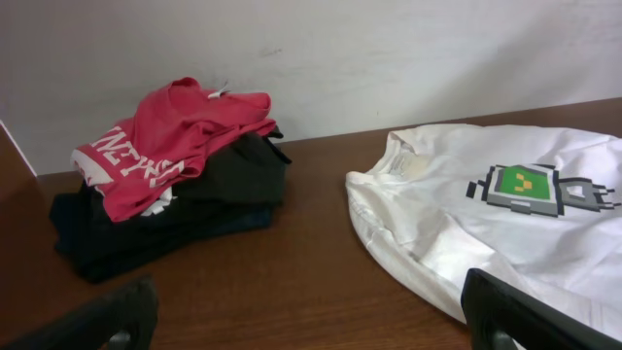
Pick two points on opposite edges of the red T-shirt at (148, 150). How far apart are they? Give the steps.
Real size ≈ 20.9 cm
Edges: (92, 185), (239, 94)
Apparent size = √((239 − 92)² + (185 − 94)²) = 173 px
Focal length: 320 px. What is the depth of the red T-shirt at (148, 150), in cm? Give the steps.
Depth = focal length × real size ÷ apparent size = 320 × 20.9 ÷ 173 = 38.7 cm
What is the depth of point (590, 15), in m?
0.548
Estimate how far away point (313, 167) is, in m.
0.528
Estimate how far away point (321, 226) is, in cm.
39.2
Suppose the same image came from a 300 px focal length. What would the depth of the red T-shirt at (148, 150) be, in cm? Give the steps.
Depth = focal length × real size ÷ apparent size = 300 × 20.9 ÷ 173 = 36.2 cm
